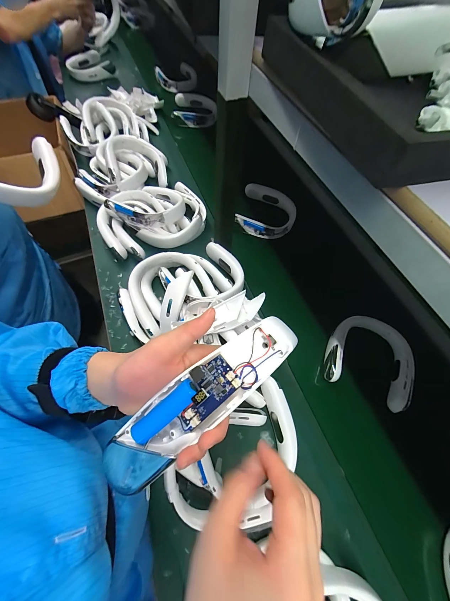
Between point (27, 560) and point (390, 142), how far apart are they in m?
0.391

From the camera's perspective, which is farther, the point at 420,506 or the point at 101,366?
the point at 420,506

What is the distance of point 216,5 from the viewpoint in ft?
1.104

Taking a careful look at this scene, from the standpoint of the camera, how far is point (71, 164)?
85.9 centimetres

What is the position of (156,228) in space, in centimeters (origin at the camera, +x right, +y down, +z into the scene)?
(-19.7, -20.7, 70.1)

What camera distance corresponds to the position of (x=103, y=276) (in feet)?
2.269

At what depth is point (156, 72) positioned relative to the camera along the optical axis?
1.221m

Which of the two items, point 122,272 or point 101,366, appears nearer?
point 101,366

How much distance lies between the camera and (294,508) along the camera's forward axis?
14.9 centimetres

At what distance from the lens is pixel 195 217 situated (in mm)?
703

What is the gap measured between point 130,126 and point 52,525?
3.825 feet

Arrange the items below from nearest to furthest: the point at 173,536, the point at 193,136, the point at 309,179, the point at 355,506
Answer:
the point at 173,536, the point at 355,506, the point at 309,179, the point at 193,136

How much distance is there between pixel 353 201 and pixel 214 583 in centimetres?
34.7

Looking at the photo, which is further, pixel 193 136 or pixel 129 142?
pixel 193 136

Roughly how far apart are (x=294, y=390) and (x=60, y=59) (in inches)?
69.70

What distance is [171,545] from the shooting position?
0.429m

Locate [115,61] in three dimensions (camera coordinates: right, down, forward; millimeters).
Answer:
(-595, -1297, 1325)

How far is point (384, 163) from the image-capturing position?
0.207m

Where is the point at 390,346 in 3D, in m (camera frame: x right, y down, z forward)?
(0.424, 0.118, 0.622)

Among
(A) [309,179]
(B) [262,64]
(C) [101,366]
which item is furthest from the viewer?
(A) [309,179]

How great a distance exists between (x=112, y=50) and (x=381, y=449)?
2087mm

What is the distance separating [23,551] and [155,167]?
961mm

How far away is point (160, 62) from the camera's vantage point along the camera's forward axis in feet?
4.855
